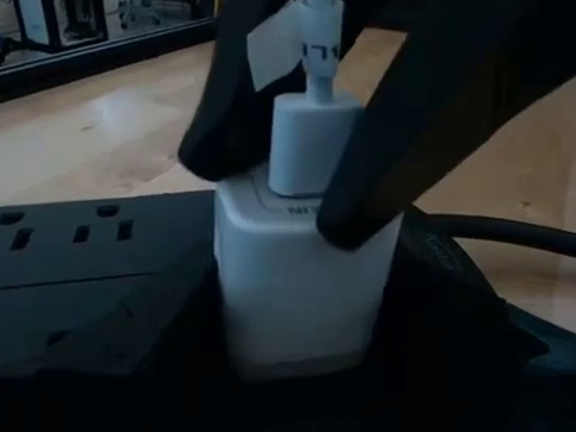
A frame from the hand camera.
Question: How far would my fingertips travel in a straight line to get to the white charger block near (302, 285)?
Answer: Close to 2.4 cm.

